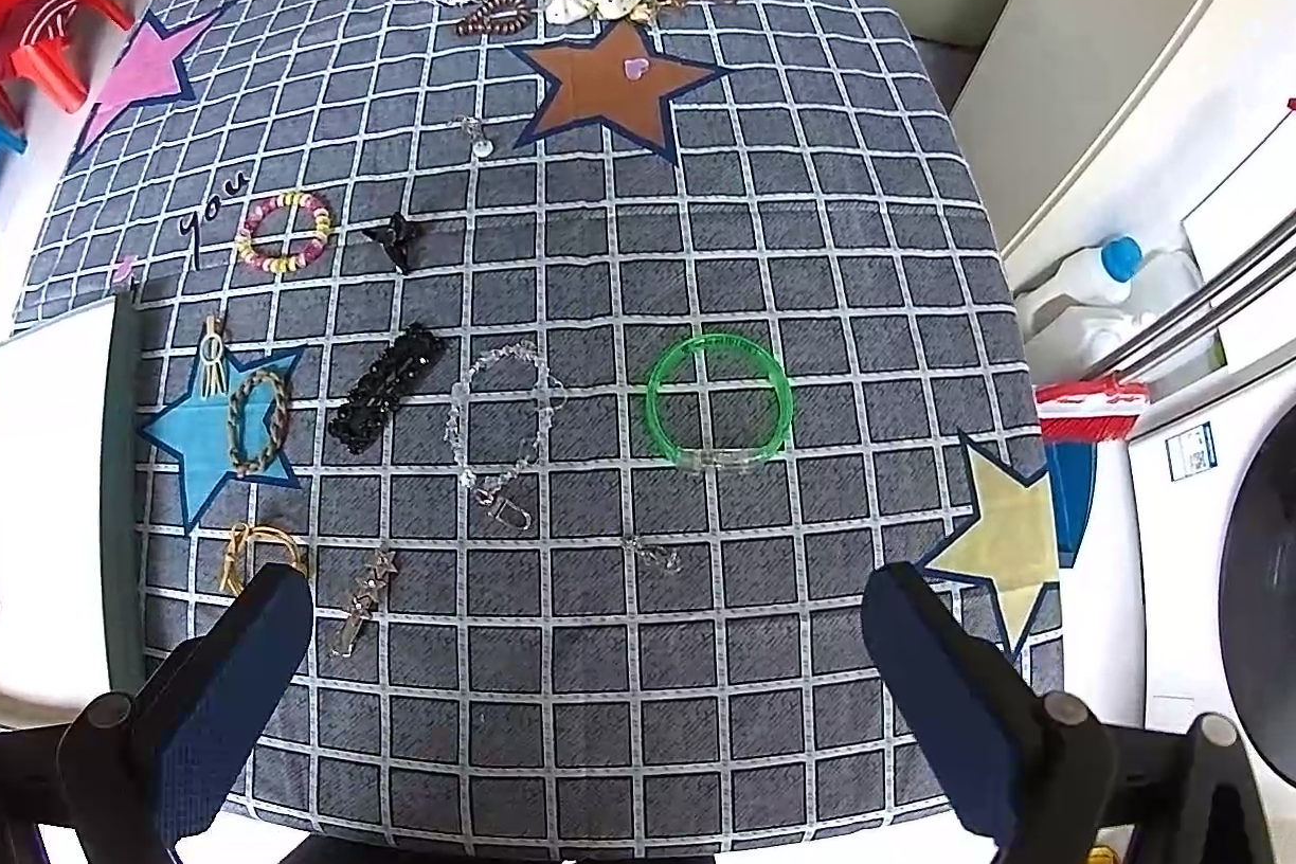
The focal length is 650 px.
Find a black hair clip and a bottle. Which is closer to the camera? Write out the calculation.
Black hair clip: at (357, 424), depth ~ 34.0 cm
Bottle: at (1092, 276), depth ~ 69.4 cm
Comparison: 34.0 < 69.4
Closer: black hair clip
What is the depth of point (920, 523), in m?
0.30
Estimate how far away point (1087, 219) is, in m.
0.64
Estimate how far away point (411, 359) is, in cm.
35.3
